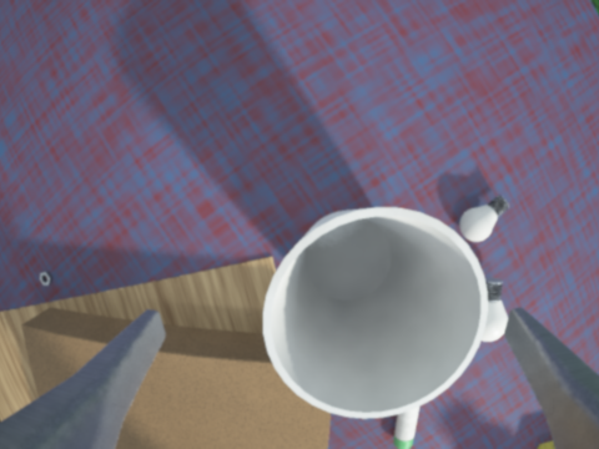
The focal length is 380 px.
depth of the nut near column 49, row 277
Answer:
24.5 centimeters
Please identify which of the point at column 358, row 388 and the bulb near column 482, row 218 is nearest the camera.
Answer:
the point at column 358, row 388
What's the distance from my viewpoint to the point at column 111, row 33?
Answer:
22.3 centimeters
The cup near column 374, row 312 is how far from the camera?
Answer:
22.1 centimeters
